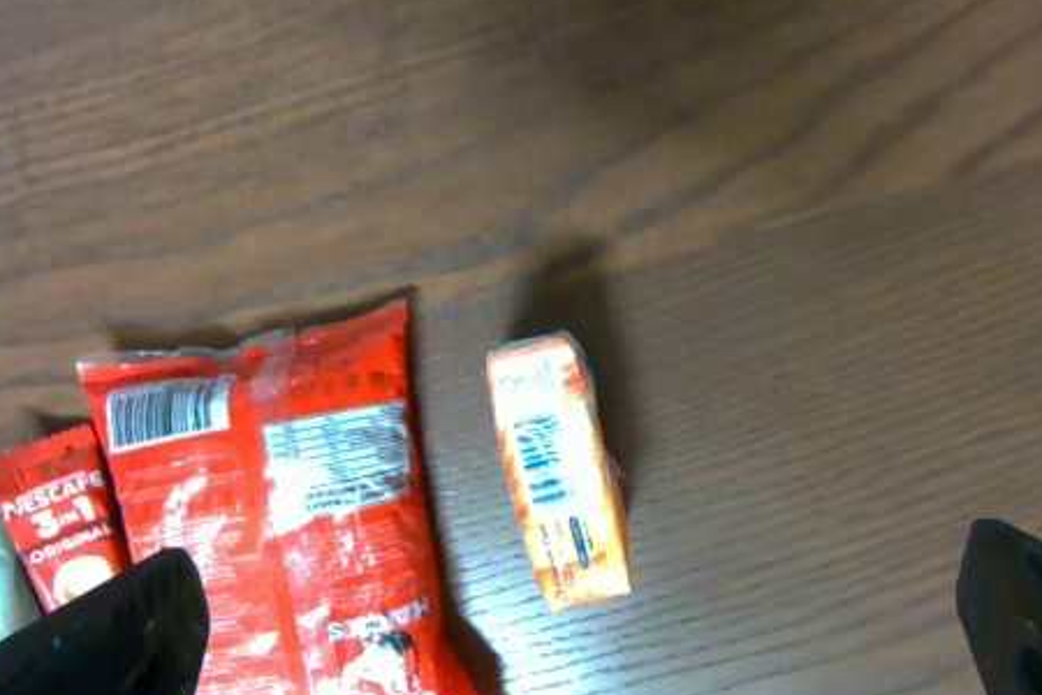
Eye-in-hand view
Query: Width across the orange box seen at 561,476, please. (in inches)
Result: 1.1 in
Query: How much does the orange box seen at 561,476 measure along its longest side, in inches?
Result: 3.0 in
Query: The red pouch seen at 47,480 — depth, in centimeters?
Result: 24.1 cm
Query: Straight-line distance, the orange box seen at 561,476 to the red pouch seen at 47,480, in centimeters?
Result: 17.0 cm
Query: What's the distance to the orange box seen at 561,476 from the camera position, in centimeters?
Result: 20.8 cm
